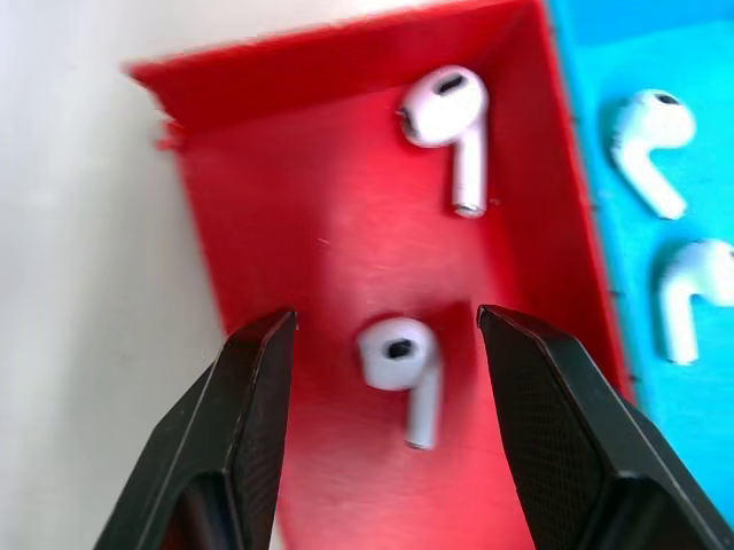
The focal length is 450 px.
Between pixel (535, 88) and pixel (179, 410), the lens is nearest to pixel (179, 410).
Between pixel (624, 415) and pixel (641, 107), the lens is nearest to pixel (624, 415).
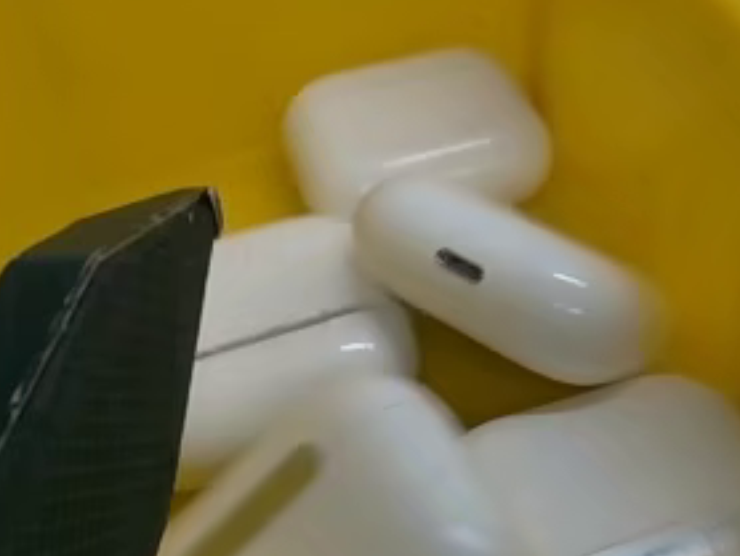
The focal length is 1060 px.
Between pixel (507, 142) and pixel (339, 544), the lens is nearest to pixel (339, 544).
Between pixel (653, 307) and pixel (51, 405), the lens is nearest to pixel (51, 405).
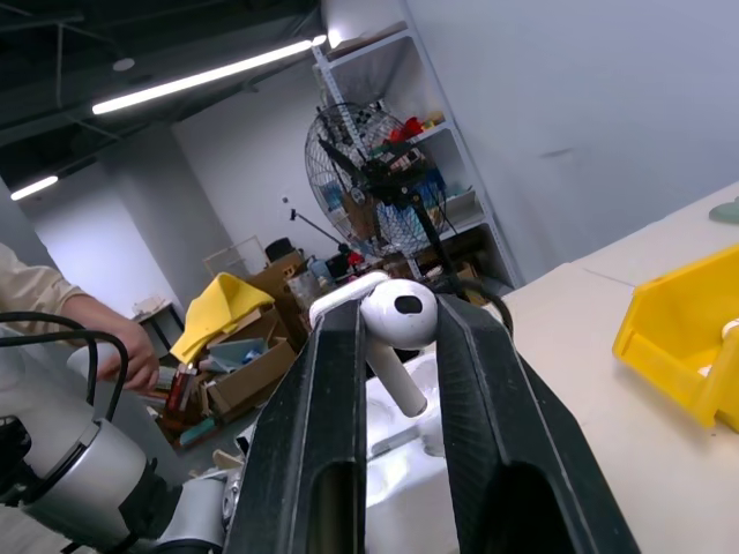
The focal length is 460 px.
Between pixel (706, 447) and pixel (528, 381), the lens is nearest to pixel (528, 381).
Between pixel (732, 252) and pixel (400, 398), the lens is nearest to pixel (400, 398).
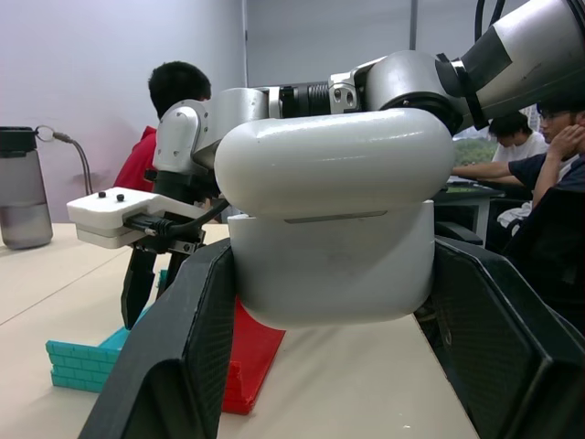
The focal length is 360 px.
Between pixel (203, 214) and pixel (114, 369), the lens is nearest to pixel (114, 369).
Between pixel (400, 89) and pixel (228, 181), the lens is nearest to pixel (228, 181).
